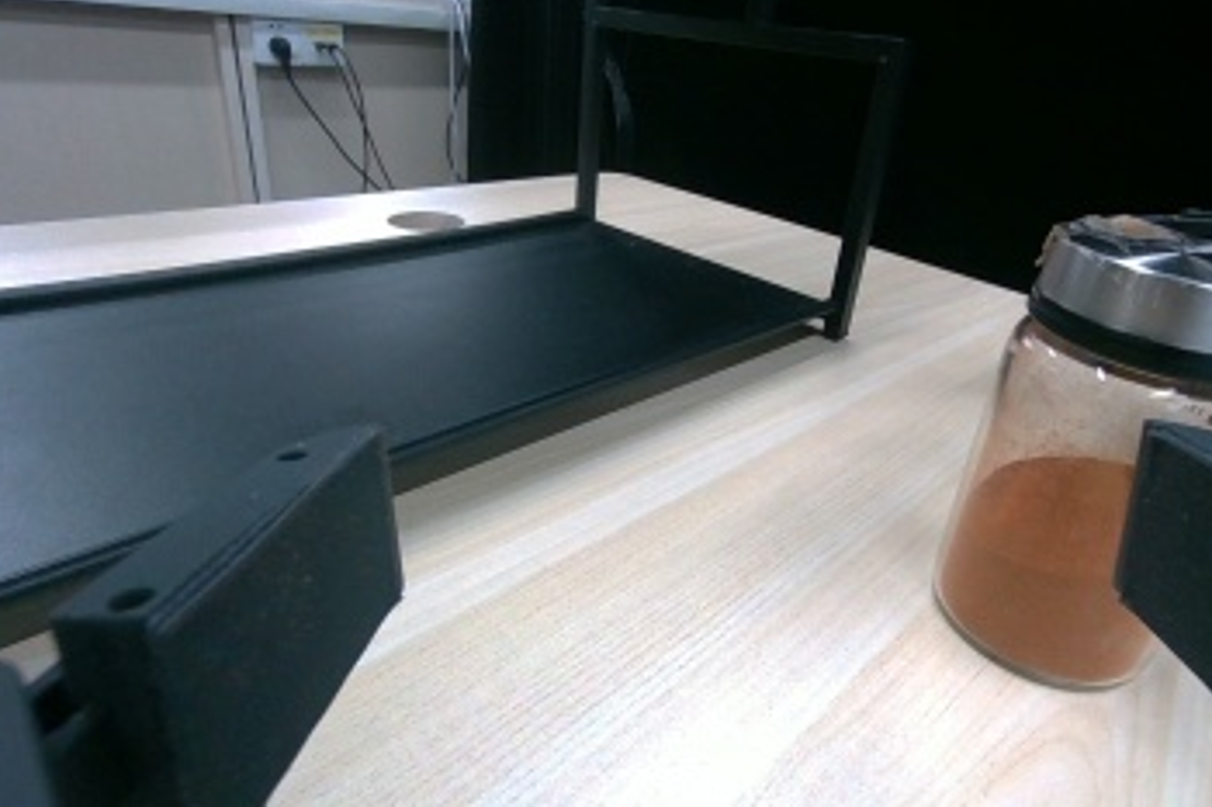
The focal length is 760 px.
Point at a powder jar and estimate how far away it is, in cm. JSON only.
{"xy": [1158, 334], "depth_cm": 15.2}
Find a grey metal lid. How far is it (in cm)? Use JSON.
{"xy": [1203, 296], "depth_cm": 14.8}
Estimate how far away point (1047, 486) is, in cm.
17.1
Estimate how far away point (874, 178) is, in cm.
34.4
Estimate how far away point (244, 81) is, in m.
1.404
